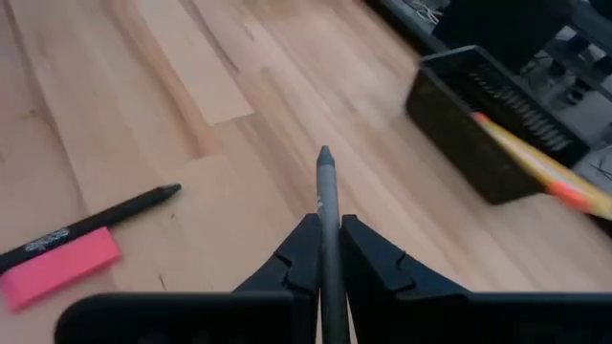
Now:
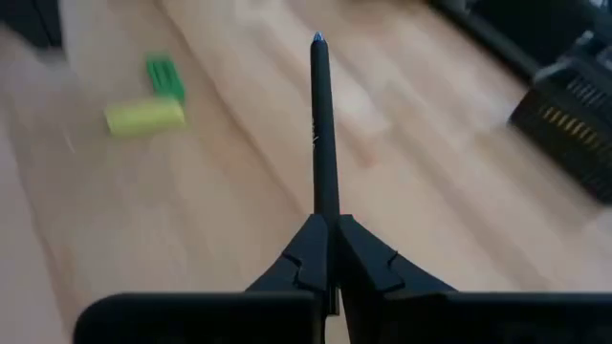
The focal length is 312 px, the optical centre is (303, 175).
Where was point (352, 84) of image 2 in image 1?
[216, 68]
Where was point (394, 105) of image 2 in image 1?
[262, 91]
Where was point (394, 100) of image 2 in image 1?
[264, 86]
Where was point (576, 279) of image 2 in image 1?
hidden
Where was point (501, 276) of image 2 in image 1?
hidden
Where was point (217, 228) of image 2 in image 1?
out of view
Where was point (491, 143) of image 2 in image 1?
[373, 135]
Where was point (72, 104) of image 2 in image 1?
out of view
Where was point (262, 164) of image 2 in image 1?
[55, 154]
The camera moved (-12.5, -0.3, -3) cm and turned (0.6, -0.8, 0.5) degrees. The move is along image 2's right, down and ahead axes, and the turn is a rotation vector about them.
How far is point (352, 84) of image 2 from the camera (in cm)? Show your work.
Same point in image 1: (216, 68)
Lens distortion: small
Without the rotation = (216, 68) rotated by (-0.6, 0.8, -0.5) degrees = (220, 73)
Parallax in x = 220 - 352 = -132 px
Pixels from centre = 220 - 303 = -83 px
Depth = (focal length * move right - pixels from centre * move ahead) / parallax = (312 * (-12.5) - (-83) * (-3)) / (-132) = (-3900 - 249) / (-132) = -4149 / (-132) = 31.4 cm
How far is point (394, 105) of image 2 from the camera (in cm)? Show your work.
Same point in image 1: (262, 91)
Lens distortion: small
Without the rotation = (262, 91) rotated by (-0.6, 0.8, -0.5) degrees = (266, 95)
Parallax in x = 266 - 394 = -128 px
Pixels from centre = 266 - 303 = -37 px
Depth = (focal length * move right - pixels from centre * move ahead) / parallax = (312 * (-12.5) - (-37) * (-3)) / (-128) = (-3900 - 111) / (-128) = -4011 / (-128) = 31.3 cm
